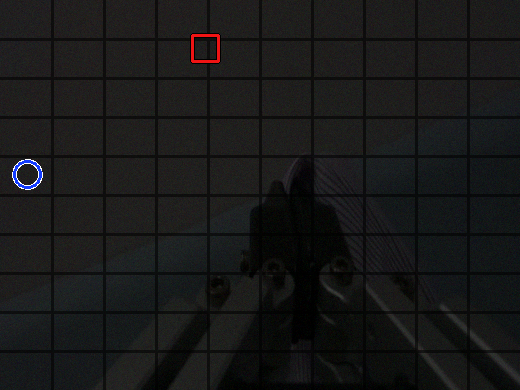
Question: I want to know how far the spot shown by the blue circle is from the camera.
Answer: 516 mm.

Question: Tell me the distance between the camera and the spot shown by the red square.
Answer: 481 mm.

